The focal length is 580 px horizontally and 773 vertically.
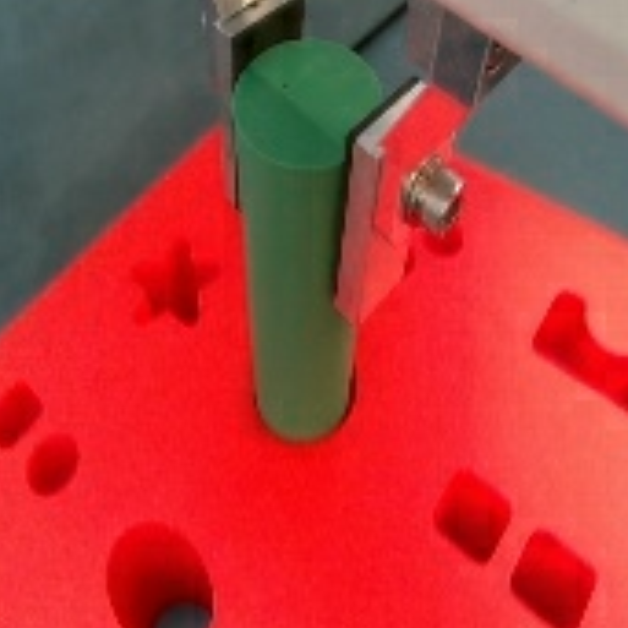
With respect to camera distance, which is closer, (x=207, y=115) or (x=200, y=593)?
(x=200, y=593)

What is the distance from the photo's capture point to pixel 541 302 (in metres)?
0.21

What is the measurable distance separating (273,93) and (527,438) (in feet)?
0.38

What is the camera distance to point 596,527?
16.8cm

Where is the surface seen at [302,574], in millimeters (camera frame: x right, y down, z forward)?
(-3, 57, 164)

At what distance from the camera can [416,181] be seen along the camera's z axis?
0.374 ft

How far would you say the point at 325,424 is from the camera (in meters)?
0.18

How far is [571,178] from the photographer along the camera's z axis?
1.061 feet

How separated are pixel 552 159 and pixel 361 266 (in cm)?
24.6

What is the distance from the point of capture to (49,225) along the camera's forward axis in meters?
0.28

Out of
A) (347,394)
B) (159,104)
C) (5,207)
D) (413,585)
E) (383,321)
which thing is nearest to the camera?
(413,585)

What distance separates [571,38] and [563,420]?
13.9 cm

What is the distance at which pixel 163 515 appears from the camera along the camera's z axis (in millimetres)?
175

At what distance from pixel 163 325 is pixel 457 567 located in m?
0.12

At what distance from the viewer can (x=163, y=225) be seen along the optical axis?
0.800ft

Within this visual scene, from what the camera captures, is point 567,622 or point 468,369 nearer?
point 567,622

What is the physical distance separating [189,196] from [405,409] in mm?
123

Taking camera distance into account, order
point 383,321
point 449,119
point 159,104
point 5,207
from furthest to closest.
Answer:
point 159,104
point 5,207
point 383,321
point 449,119

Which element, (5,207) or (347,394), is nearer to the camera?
(347,394)

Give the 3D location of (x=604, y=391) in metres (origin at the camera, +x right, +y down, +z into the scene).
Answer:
(0.102, 0.021, 0.209)

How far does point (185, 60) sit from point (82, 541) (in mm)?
223

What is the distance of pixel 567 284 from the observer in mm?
216

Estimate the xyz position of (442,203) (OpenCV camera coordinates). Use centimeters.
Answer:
(2.4, -1.5, 11.1)
